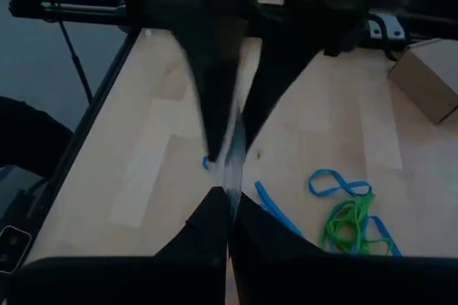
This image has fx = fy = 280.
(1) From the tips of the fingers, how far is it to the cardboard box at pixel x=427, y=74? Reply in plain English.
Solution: Measured at the fingertips, my distance to the cardboard box at pixel x=427, y=74 is 40.6 centimeters.
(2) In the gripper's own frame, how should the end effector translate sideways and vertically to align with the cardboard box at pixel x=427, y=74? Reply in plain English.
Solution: In the end effector's frame, pointing the fingers straight at the cardboard box at pixel x=427, y=74 calls for a shift of 29.4 centimeters to the right and 2.7 centimeters up.
